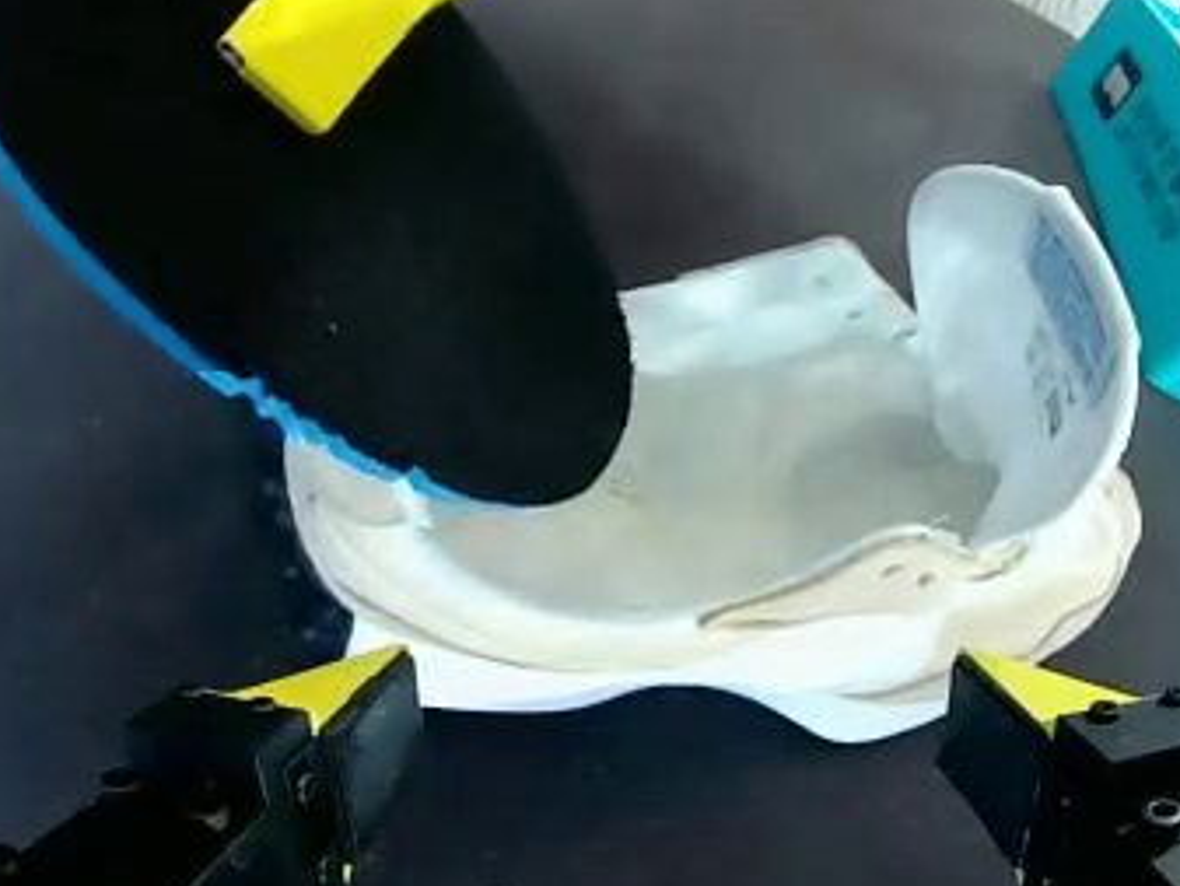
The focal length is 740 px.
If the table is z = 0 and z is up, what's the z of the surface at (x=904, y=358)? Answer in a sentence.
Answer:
It's 9.7 cm up.
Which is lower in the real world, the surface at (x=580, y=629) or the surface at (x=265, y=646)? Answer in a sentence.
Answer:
It's the surface at (x=265, y=646).
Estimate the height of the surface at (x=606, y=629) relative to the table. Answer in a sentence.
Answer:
It's 8.3 cm up.
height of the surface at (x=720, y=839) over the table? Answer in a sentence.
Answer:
Its height is 0.0 cm.
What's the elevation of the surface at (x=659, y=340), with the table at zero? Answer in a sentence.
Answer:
It's 7.9 cm up.
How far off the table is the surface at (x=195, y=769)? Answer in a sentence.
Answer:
It's 13.9 cm up.
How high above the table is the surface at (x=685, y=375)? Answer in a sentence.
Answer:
It's 7.1 cm up.
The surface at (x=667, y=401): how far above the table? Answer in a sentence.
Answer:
Its height is 6.5 cm.
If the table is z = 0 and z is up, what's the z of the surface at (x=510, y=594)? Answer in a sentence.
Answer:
It's 8.4 cm up.
